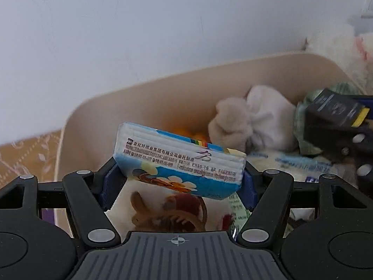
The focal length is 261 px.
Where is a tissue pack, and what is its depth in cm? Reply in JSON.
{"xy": [179, 165], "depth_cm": 11.6}
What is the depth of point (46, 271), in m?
0.044
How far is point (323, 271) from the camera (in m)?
0.044
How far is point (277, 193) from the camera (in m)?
0.083
